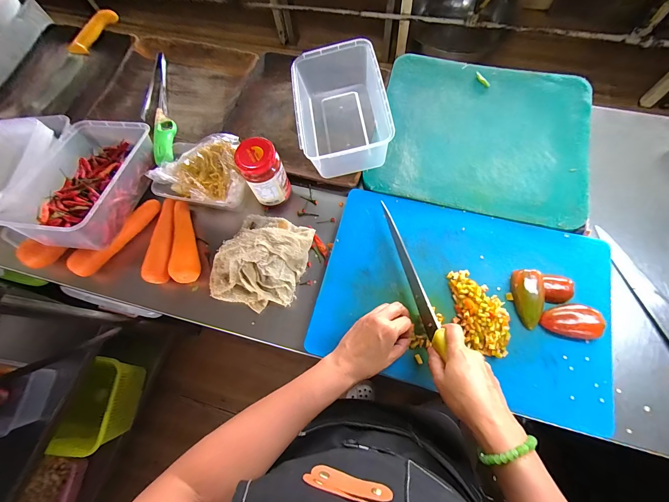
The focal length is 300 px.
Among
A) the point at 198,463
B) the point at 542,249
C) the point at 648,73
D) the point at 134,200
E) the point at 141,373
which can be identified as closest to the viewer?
the point at 198,463

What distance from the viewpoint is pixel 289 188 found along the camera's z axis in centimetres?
57.4

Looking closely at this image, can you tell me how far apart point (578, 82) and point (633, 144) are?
158 millimetres

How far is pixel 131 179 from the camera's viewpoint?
558 millimetres

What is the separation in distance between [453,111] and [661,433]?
0.606m

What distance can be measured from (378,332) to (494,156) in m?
0.405

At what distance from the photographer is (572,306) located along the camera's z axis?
0.444 meters

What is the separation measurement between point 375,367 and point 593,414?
1.032 feet

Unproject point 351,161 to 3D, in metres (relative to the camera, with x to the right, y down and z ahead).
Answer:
(0.031, -0.168, 0.567)

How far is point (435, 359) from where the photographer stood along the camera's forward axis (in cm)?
39.5

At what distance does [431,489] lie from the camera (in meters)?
0.262

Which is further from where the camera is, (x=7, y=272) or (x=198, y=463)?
(x=7, y=272)

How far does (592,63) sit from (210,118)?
2038mm

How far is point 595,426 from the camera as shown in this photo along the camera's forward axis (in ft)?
1.306

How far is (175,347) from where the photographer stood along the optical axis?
1.182 m

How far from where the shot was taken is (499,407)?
1.064 ft

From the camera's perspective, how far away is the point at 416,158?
56.8cm

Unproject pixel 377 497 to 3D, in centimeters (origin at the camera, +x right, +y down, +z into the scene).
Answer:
(3.3, 18.7, 22.3)

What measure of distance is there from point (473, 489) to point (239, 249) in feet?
1.795

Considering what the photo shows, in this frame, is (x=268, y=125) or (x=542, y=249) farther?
(x=268, y=125)

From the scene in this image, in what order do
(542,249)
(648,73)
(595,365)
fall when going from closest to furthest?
1. (595,365)
2. (542,249)
3. (648,73)

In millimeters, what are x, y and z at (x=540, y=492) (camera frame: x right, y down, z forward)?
(187, 218, 263)

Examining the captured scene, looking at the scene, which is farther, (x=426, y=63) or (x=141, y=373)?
(x=141, y=373)
